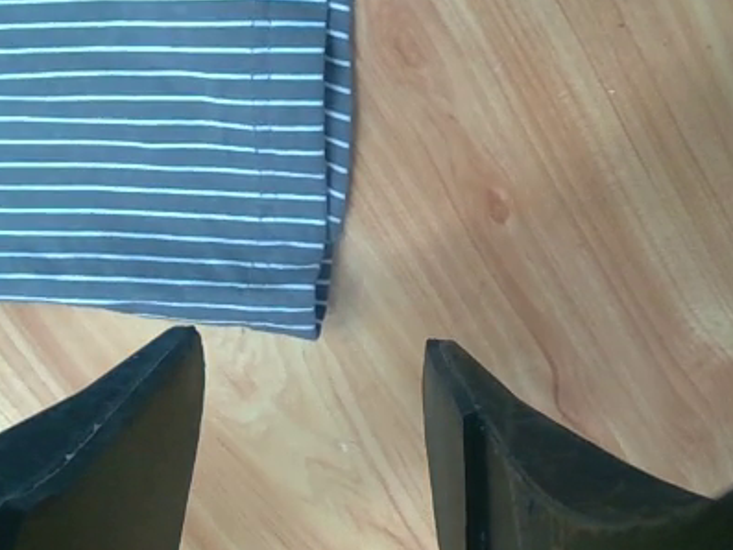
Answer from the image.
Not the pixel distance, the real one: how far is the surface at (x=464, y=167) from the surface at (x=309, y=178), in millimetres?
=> The distance is about 40 millimetres.
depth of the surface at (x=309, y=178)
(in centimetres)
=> About 20.4 centimetres.
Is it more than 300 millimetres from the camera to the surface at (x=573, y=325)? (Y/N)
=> N
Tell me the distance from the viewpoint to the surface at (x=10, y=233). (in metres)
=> 0.224 metres.
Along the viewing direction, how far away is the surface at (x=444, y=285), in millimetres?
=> Somewhere near 214 millimetres.
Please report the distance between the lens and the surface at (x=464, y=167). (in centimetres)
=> Depth: 20.2 centimetres.
